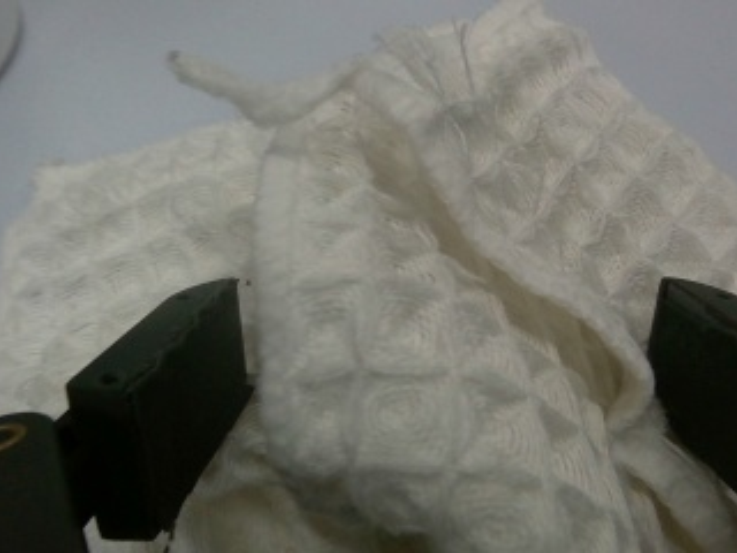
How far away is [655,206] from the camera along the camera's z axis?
4.19 inches

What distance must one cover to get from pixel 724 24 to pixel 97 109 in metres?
0.20

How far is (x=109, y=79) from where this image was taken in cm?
16.2

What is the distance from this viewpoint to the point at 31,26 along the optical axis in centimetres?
17.3

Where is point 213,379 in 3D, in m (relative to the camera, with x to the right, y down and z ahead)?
(-0.025, 0.017, 0.083)

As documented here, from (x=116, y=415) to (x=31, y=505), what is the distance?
0.045 feet

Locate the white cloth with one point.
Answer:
(459, 286)

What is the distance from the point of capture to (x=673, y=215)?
10.5cm

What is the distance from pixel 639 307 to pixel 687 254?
0.057ft

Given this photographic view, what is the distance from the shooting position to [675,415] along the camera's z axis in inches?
3.28

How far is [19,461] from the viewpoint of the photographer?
59mm

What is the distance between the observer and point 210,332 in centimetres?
8.3

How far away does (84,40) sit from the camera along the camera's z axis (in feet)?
0.55

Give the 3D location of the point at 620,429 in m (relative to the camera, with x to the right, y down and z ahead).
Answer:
(0.044, 0.026, 0.083)

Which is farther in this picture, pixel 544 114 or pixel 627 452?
pixel 544 114

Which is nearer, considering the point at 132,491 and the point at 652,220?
the point at 132,491

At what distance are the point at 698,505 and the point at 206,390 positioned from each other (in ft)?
0.27
